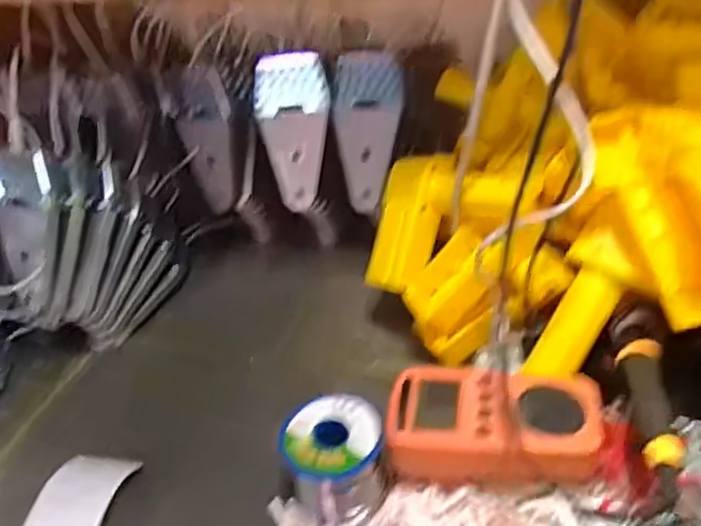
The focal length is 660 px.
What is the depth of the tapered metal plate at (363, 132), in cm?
60.6
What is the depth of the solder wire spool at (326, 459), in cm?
43.9
